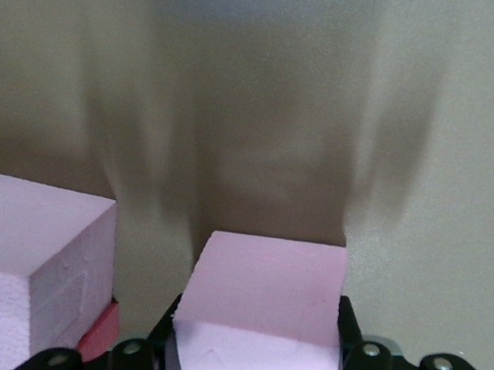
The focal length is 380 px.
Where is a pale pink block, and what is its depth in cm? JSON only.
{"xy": [42, 239], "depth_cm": 14.1}
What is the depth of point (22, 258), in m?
0.129
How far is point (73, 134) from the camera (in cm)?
16.9
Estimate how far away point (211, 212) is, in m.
0.176
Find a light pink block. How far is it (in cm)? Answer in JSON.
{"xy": [256, 316], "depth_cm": 12.9}
